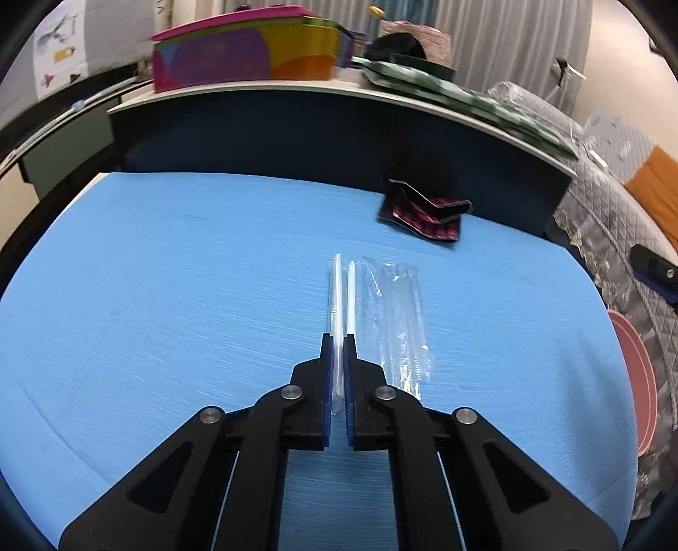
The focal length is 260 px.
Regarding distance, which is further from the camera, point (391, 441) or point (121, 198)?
point (121, 198)

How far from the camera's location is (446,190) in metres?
0.238

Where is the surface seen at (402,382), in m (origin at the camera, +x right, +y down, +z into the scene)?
(0.035, 0.057, 0.131)

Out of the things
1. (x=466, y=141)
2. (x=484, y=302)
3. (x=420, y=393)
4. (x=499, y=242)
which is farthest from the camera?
(x=499, y=242)

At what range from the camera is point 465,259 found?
20.4cm

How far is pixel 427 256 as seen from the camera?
7.86 inches

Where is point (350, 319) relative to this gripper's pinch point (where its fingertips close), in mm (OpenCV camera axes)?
(7, -10, 18)

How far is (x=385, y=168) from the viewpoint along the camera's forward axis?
0.763 feet

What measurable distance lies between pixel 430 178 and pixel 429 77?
0.339 ft

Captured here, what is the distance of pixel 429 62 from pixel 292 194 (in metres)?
0.422

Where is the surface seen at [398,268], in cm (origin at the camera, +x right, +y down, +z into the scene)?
(4.3, -0.6, 18.7)

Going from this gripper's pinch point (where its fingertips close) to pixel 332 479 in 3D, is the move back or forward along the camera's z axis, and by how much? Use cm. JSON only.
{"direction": "back", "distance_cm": 3.6}

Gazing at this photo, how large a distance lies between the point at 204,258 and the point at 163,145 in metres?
0.191

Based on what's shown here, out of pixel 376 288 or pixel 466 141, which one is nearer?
pixel 376 288

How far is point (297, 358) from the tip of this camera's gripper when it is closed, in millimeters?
24

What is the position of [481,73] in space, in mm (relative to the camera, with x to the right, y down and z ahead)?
(1052, -1507, 1275)

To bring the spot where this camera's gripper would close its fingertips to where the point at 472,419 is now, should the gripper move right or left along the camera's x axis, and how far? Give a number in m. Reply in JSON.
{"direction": "right", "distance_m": 0.040}

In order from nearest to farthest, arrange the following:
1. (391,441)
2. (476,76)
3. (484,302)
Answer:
(391,441)
(484,302)
(476,76)

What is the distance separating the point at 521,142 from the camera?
18.4cm

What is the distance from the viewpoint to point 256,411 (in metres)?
0.068

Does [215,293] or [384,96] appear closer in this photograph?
[215,293]

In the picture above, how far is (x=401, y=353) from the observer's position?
143 mm

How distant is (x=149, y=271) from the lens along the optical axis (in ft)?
0.513

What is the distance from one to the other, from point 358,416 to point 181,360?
0.349 ft

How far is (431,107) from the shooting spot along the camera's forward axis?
0.186 m

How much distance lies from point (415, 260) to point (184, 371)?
17.5 cm

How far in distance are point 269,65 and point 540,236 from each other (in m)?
0.365
